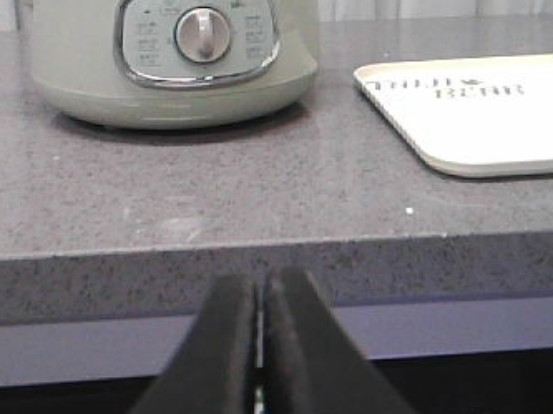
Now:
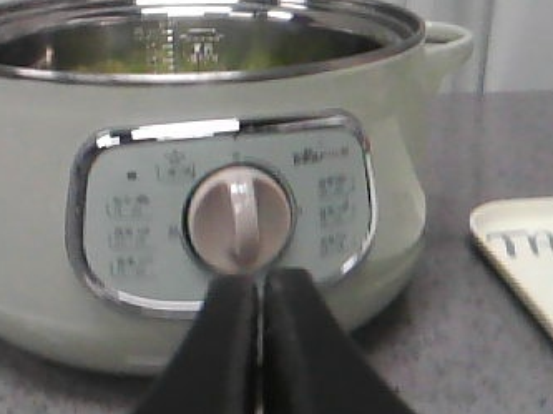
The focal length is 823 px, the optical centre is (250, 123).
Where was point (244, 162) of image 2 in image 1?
[205, 5]
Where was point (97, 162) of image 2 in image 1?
[129, 5]
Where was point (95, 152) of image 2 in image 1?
[127, 1]
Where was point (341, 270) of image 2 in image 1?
[259, 66]
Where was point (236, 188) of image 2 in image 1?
[201, 18]
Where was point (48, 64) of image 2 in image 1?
out of view
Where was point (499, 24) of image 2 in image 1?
out of view
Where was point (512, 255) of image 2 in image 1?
[377, 89]
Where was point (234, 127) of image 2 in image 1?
out of view
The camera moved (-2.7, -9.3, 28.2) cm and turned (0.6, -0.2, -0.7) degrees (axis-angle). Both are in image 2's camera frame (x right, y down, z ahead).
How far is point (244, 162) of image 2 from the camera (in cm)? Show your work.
Same point in image 1: (205, 5)
Lens distortion: small
Corrected for the turn = (205, 5) rotated by (-0.6, 0.2, 0.7) degrees = (209, 13)
Disparity in y = 13 - 162 = -149 px
Pixels from centre = 13 - 123 = -110 px
Depth = (focal length * move down - pixels from centre * move ahead) / disparity = (823 * (-9.3) - (-110) * 28.2) / (-149) = (-7653.9 - (-3102)) / (-149) = -4551.9 / (-149) = 30.5 cm
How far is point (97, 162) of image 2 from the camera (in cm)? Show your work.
Same point in image 1: (129, 5)
Lens distortion: small
Corrected for the turn = (129, 5) rotated by (-0.6, 0.2, 0.7) degrees = (134, 12)
Disparity in y = 12 - 162 = -150 px
Pixels from centre = 12 - 123 = -111 px
Depth = (focal length * move down - pixels from centre * move ahead) / disparity = (823 * (-9.3) - (-111) * 28.2) / (-150) = (-7653.9 - (-3130.2)) / (-150) = -4523.7 / (-150) = 30.2 cm
